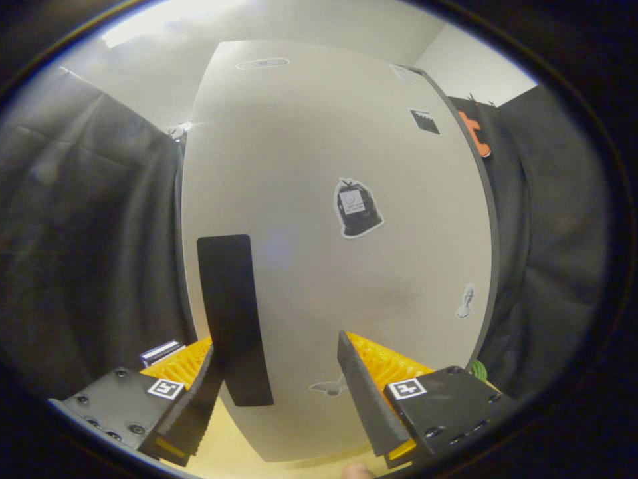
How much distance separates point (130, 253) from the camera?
22.22 inches

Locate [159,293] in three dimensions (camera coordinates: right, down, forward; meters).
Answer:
(-0.630, 0.242, 0.672)

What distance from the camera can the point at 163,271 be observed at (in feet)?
2.344

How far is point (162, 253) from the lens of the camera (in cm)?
72.1

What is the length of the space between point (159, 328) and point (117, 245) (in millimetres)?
409

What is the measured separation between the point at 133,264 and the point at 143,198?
29.9 cm

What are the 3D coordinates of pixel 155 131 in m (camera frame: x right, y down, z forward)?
(-0.702, -0.572, 0.643)

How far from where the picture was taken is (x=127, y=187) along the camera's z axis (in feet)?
1.802

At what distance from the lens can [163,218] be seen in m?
0.742

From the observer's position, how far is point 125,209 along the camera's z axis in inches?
21.41

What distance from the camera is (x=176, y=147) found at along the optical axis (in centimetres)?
79.8

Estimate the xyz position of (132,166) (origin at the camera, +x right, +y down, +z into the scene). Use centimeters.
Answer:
(-69.5, -33.6, 55.6)

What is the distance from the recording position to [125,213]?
545mm

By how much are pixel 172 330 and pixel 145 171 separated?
0.774 metres

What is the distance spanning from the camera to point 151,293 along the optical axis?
0.632 metres

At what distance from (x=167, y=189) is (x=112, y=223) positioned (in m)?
0.332

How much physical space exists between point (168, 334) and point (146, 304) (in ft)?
0.619

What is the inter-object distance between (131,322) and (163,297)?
7.83 inches
